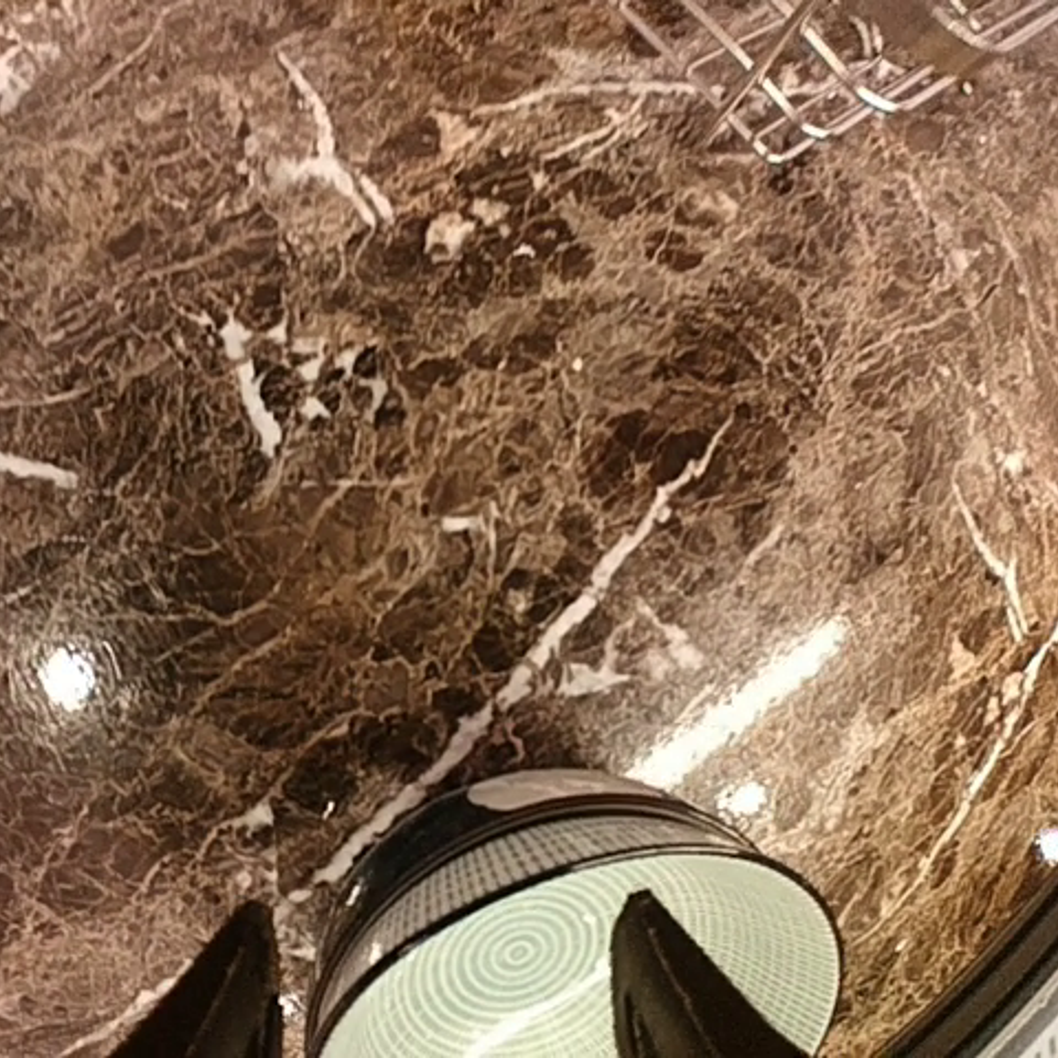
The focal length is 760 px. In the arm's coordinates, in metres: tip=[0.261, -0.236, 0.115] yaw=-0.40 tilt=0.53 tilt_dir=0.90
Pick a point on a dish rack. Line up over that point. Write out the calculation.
Dish rack: at (790, 76)
Spot straight below the gripper: (387, 771)
Error right in the image ≈ 0.151 m
Error up in the image ≈ 0.234 m
Image right, in the arm's axes = (cos(yaw), sin(yaw)) = (cos(-0.40), sin(-0.40)) = (0.921, -0.389)
Image up, in the arm's axes = (-sin(yaw), cos(yaw)) = (0.389, 0.921)
Move = error right × image right + error up × image up = 0.151 × (0.921, -0.389) + 0.234 × (0.389, 0.921) = (0.230, 0.157) m
Target = tip + move = (0.261, -0.236) + (0.230, 0.157) = (0.491, -0.079) m
Length of the move = √(0.230² + 0.157²) = 0.278 m
Lined up before moving (within 0.02 m)? 0.278 ≥ 0.02, so no
